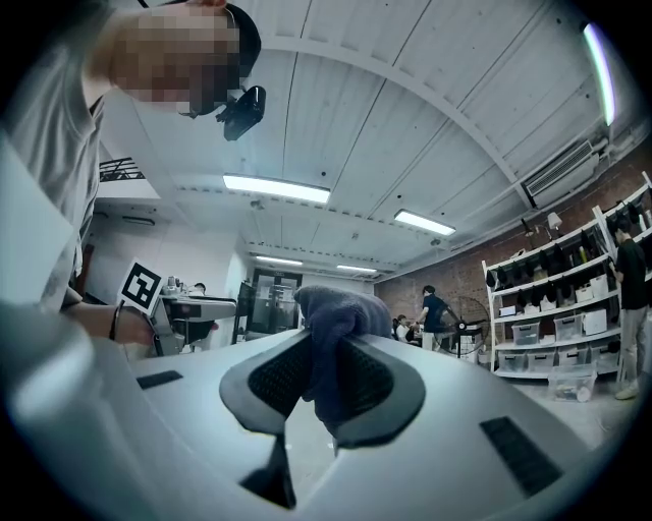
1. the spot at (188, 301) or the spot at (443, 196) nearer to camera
Looks like the spot at (188, 301).
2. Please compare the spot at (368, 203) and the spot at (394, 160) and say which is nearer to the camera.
The spot at (394, 160) is nearer.
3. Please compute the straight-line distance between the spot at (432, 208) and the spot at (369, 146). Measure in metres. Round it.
approx 1.6 meters
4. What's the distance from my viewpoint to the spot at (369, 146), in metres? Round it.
The depth is 1.4 meters.
